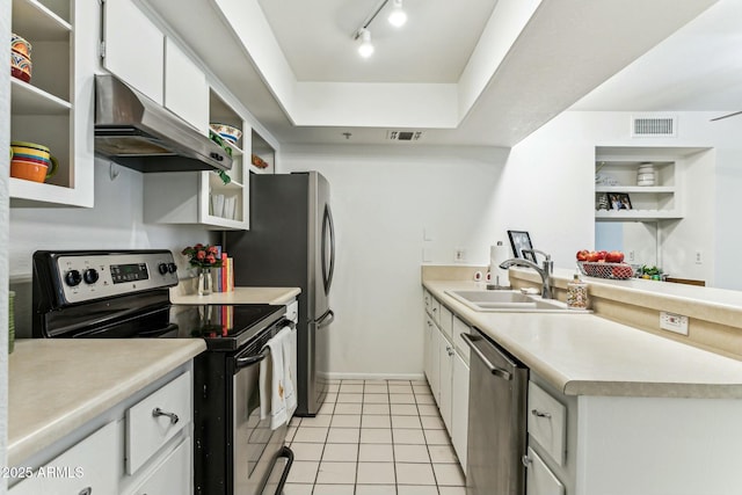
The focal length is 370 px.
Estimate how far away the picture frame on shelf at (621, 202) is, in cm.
378.0
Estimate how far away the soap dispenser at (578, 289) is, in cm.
183.1
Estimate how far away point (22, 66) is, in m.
0.92
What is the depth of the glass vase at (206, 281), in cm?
230.9
